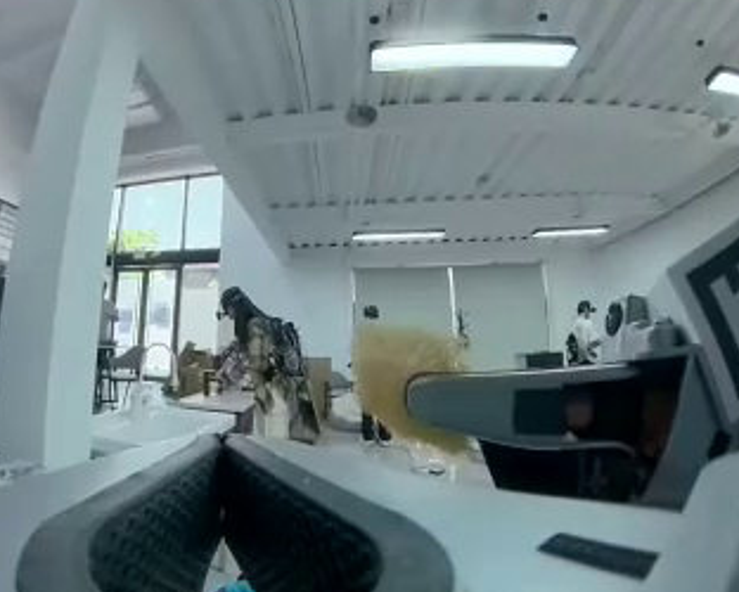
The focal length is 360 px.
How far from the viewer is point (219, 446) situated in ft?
0.323

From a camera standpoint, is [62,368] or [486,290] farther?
[486,290]

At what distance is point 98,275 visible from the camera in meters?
0.962

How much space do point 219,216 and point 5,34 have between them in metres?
3.976

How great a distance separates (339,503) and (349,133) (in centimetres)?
316.3

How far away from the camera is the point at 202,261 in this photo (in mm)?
5142

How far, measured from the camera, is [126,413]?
4.585 ft

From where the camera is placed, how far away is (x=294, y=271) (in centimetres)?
588.4

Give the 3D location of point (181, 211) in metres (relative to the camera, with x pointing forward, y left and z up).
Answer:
(5.178, 2.999, 1.395)

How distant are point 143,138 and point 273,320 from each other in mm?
3888

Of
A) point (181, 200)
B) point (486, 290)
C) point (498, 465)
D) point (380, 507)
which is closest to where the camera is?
point (380, 507)

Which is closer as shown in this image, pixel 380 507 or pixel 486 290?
pixel 380 507

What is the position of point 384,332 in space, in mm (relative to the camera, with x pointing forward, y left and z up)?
(223, -9, -22)

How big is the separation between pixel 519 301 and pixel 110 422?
6.346 m

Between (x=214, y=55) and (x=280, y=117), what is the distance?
872mm

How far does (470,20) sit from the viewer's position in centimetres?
208.3

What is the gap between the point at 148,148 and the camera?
426.6 cm

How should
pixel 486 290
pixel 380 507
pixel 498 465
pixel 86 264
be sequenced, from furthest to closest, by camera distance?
pixel 486 290 → pixel 86 264 → pixel 498 465 → pixel 380 507

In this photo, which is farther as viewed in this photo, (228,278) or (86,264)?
(228,278)

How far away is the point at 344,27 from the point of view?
202.8 cm

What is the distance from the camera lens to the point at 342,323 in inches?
234.45

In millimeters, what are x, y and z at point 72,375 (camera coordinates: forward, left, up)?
(827, 874, -276)

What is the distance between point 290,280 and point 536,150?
3.895m
